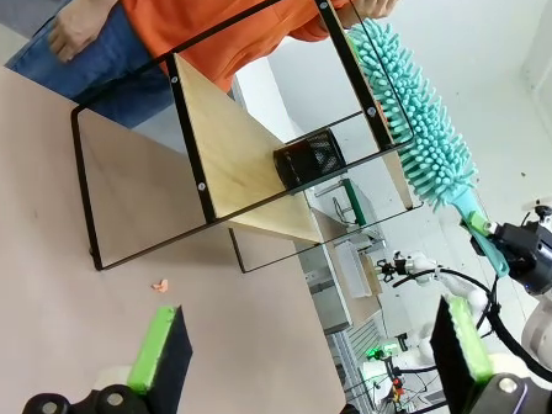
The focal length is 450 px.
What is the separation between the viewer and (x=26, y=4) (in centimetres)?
135.7

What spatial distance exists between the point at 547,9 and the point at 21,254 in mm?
2982

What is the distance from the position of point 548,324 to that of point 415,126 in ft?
1.255

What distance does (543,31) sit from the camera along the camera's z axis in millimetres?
2442

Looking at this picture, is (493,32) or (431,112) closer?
(431,112)

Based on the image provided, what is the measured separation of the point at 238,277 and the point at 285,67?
1.779 meters

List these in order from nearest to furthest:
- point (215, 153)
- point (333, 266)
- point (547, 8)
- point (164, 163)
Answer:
point (215, 153) < point (164, 163) < point (333, 266) < point (547, 8)

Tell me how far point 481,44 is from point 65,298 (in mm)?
2913

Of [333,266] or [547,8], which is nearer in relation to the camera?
[333,266]

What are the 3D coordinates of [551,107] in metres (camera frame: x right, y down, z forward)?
(2.122, -0.751, 2.917)

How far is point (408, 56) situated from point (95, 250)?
475mm

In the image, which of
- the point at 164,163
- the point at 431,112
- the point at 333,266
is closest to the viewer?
the point at 431,112

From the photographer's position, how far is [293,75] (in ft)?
7.952

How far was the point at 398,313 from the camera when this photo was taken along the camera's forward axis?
10.646 ft

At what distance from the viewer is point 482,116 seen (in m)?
3.312

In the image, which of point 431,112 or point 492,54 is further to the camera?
point 492,54

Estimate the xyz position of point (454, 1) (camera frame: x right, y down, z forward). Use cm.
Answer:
(96.0, -110.8, 209.9)

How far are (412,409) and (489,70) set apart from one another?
2432mm

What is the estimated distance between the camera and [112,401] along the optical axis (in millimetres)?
95

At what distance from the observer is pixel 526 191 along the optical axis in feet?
10.413

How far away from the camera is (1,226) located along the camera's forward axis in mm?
354

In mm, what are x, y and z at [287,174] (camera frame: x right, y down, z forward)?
(19, -52, 709)

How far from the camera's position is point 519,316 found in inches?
123.40
